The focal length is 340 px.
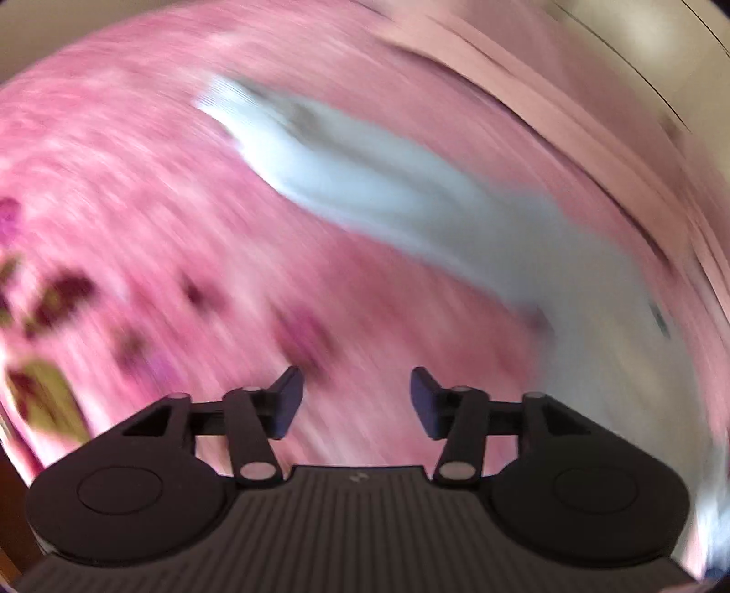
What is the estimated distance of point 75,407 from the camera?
0.123 meters

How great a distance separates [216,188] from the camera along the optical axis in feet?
0.708

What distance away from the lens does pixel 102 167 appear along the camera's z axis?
188 mm

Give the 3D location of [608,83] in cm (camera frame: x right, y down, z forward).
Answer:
(46.1, -38.2, 40.6)

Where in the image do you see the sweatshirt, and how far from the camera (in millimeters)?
(456, 215), 287 millimeters

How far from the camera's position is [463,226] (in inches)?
11.26

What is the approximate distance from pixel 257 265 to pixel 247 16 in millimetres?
439

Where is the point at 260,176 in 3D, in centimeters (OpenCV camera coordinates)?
(-7.1, -8.4, 23.4)

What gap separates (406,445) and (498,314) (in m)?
0.130

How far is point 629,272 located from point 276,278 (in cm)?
48.8

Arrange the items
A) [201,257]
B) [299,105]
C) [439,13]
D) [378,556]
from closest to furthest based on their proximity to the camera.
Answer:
[378,556]
[201,257]
[299,105]
[439,13]

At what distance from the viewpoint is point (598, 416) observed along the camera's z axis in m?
0.231

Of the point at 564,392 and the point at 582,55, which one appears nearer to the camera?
the point at 564,392

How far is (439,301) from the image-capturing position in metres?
0.236

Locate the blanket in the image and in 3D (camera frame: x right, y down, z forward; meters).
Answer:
[160,192], at (-0.135, -0.068, 0.198)

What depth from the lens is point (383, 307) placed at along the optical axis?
8.58 inches

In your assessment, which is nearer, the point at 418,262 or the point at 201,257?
the point at 201,257

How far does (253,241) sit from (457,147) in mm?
270

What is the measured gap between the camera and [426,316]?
0.743 ft
